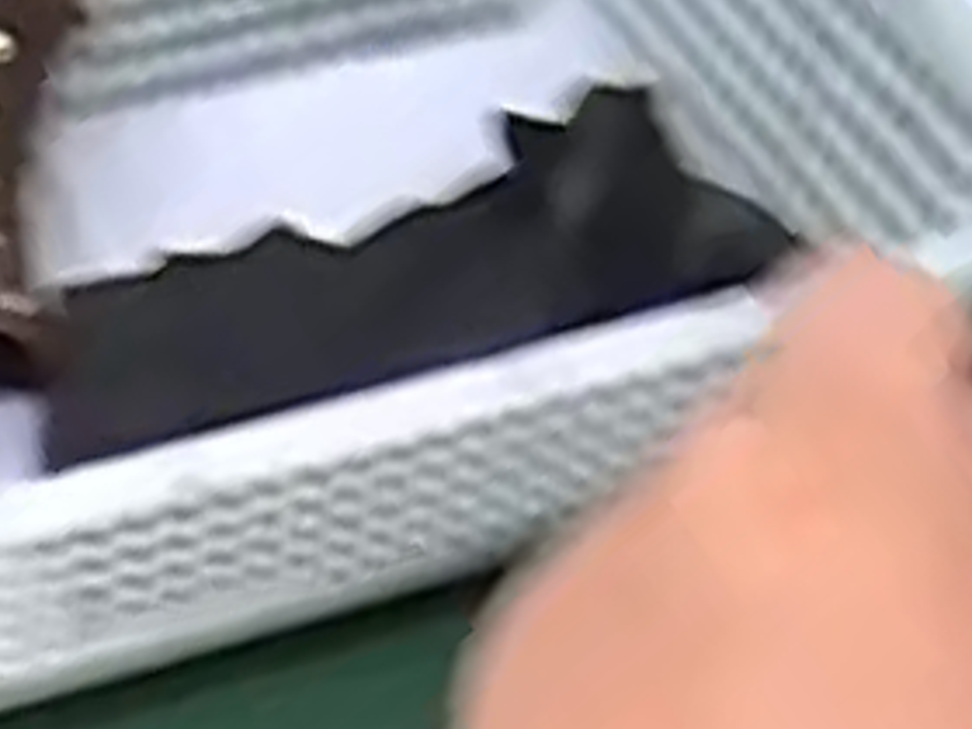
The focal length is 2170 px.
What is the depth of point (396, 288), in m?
0.646
